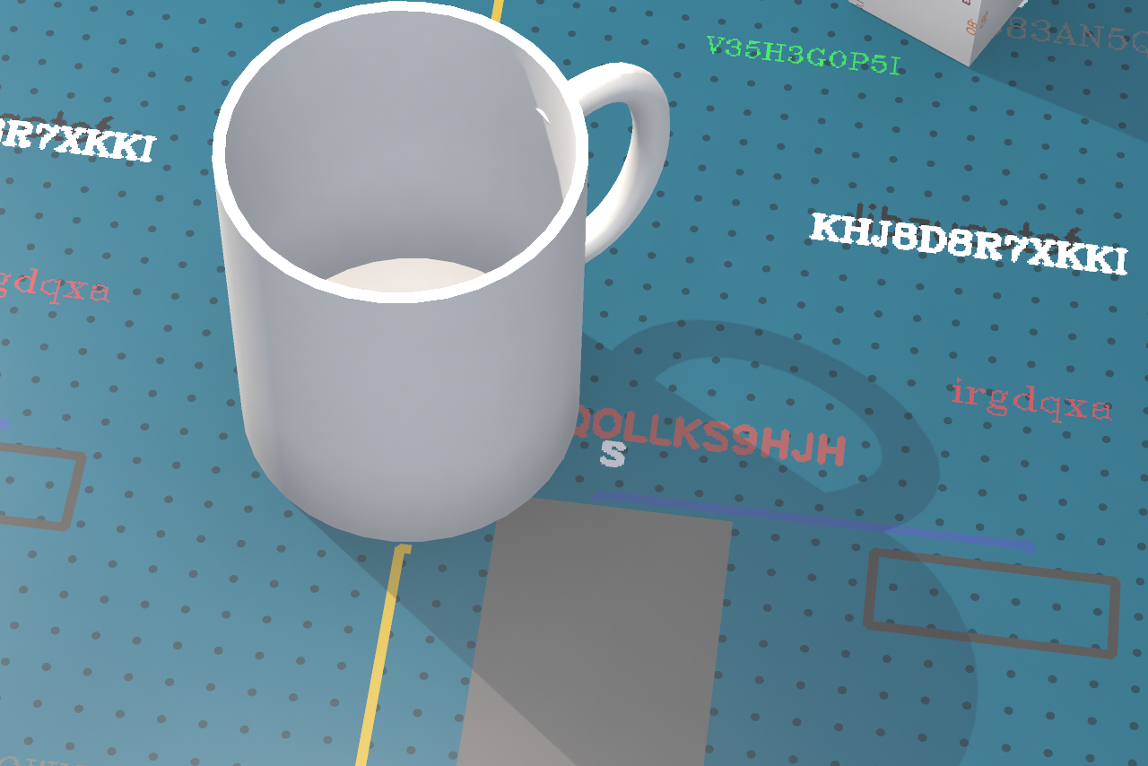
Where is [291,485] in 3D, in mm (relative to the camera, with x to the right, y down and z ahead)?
(-73, 27, 879)

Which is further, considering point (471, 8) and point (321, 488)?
point (471, 8)

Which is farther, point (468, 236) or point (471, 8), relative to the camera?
point (471, 8)

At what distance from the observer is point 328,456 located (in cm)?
85.2

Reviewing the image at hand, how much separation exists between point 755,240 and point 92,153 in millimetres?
187

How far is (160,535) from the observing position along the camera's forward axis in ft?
2.888

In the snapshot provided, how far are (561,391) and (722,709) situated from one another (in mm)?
91

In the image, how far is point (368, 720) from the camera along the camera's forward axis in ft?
2.796

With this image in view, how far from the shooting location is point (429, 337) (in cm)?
80.1

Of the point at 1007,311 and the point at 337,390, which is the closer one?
the point at 337,390

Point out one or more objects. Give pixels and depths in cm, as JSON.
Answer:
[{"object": "mug", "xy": [413, 204], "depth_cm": 90.3}]

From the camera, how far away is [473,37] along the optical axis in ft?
2.749

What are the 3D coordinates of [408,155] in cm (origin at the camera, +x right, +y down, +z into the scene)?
(-4.3, -6.0, 88.5)

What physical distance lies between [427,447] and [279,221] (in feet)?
0.264

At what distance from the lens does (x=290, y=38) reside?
829 mm

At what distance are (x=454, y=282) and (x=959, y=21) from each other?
0.540ft

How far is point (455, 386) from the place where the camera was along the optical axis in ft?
2.694

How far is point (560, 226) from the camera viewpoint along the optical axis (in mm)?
800
